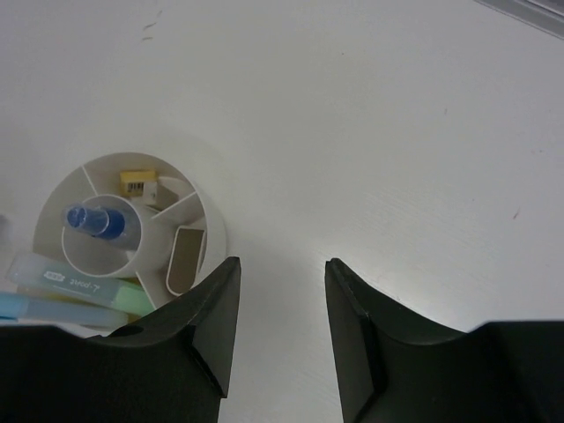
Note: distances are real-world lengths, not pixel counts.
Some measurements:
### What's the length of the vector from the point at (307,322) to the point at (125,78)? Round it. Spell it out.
Fourteen inches.

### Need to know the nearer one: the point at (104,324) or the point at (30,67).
The point at (104,324).

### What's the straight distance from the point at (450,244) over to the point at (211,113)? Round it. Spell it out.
Twelve inches.

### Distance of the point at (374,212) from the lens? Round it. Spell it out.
Fourteen inches.

